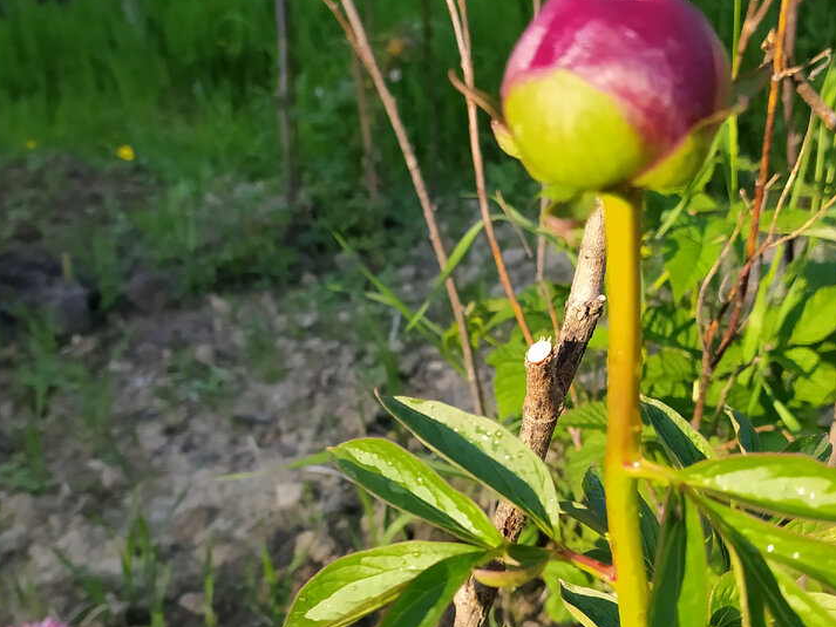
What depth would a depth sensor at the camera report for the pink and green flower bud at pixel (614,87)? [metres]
approximately 0.223 m
